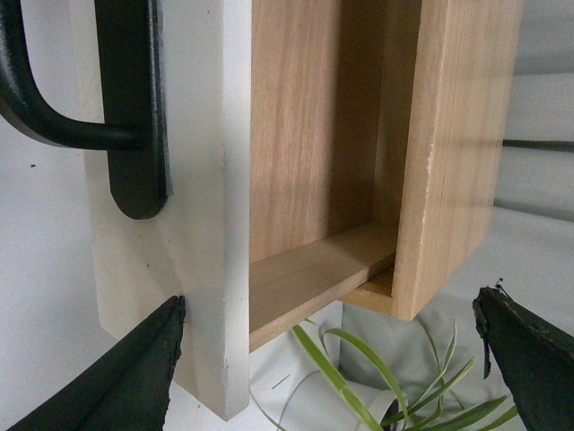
Which object, point 384,133 or point 214,93, has more distance to the camera?
[A] point 384,133 [B] point 214,93
Answer:
[A] point 384,133
Let me know the depth of the panel at 202,224.
[A] 0.091 m [B] 0.444 m [C] 0.262 m [D] 0.154 m
Answer:
[A] 0.091 m
From where this photo was taken, how far away is point 262,83?
[A] 0.260 m [B] 0.185 m
Answer:
[B] 0.185 m
So how far away from us is point 235,205 in this picture?
[A] 0.040 m [B] 0.008 m [C] 0.018 m [D] 0.088 m
Answer:
[D] 0.088 m
Please verify whether the lens is less than 0.04 m from point 523,365.
[A] No [B] Yes
Answer:
[A] No
